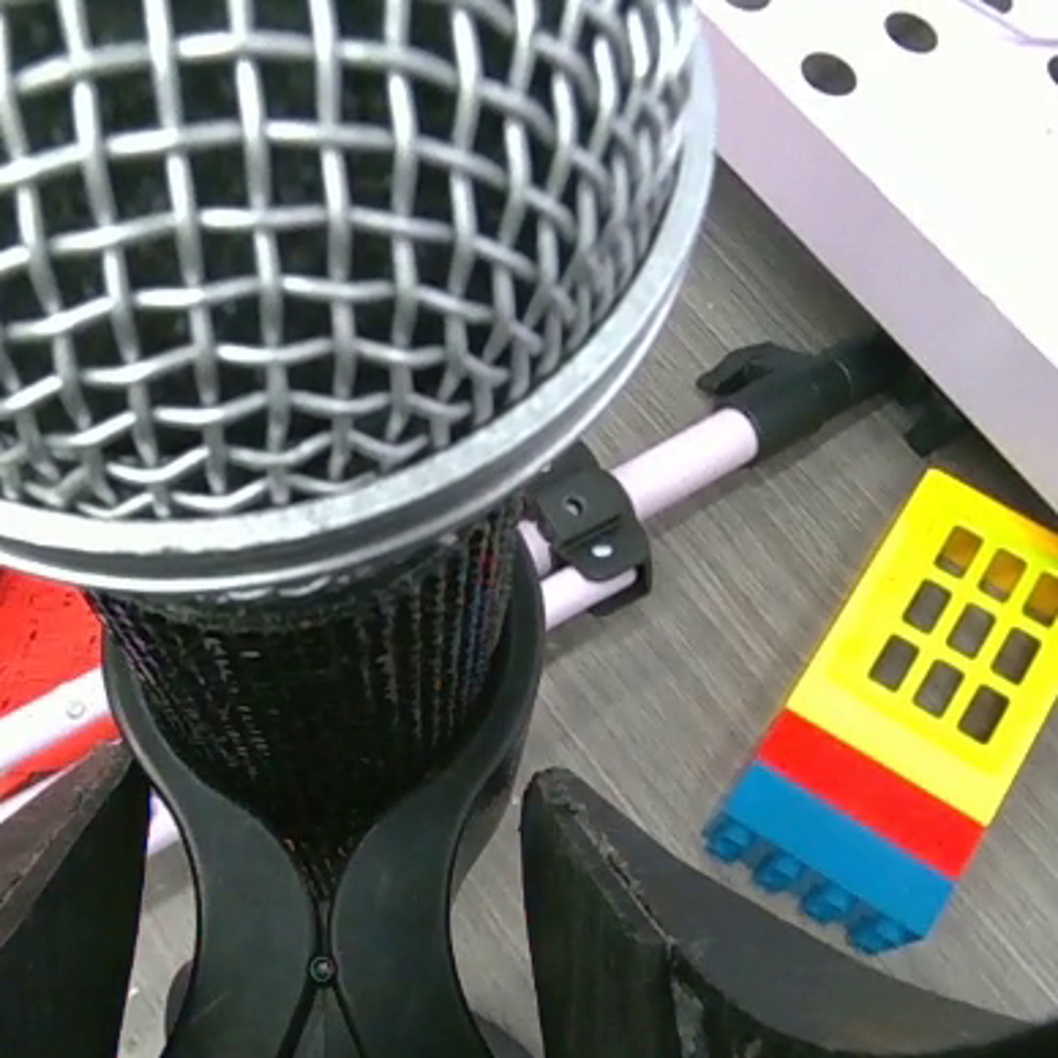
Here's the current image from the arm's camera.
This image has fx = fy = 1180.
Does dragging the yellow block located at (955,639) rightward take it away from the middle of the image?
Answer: Yes.
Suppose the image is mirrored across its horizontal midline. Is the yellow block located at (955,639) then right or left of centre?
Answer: Right.
